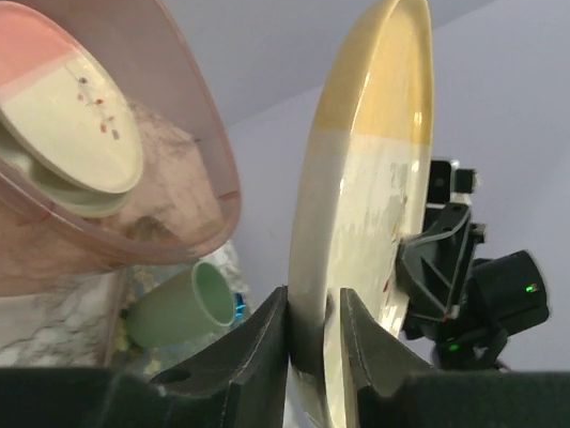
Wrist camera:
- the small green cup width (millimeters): 69
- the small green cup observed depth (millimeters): 435
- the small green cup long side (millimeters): 119
